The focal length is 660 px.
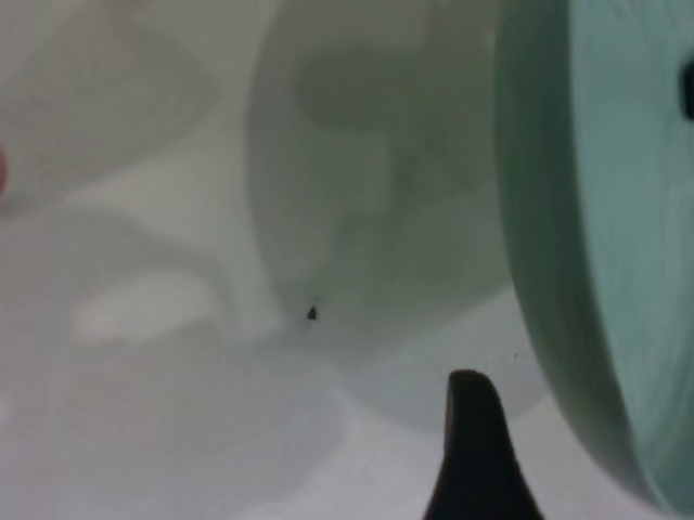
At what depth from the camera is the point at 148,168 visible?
205mm

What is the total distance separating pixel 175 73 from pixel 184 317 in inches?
3.04

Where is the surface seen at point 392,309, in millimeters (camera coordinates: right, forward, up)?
(14, 250, -16)

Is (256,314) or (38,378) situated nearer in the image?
(38,378)

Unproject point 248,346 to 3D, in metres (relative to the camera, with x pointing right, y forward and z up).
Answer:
(-0.035, 0.221, -0.026)

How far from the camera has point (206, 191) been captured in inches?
8.44

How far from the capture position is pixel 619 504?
31.6cm

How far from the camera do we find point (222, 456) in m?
0.217

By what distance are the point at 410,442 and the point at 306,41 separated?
5.99 inches

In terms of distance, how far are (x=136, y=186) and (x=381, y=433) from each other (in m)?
0.124

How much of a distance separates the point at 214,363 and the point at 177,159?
0.066m

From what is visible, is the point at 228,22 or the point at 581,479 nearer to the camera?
the point at 228,22

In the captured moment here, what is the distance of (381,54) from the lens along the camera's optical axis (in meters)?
0.247

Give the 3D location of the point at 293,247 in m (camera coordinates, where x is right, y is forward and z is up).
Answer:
(-0.021, 0.230, 0.007)

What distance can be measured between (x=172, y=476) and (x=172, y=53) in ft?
0.434

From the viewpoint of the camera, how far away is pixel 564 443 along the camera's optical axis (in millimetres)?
297

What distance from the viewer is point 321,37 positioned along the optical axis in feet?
0.771

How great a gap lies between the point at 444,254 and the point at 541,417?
89 mm

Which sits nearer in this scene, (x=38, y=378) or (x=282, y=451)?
(x=38, y=378)

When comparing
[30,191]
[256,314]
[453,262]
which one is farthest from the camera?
[453,262]

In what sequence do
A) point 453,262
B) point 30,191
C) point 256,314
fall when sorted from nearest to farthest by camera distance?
point 30,191, point 256,314, point 453,262

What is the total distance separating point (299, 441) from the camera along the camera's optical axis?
0.231 m

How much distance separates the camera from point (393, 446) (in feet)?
0.821
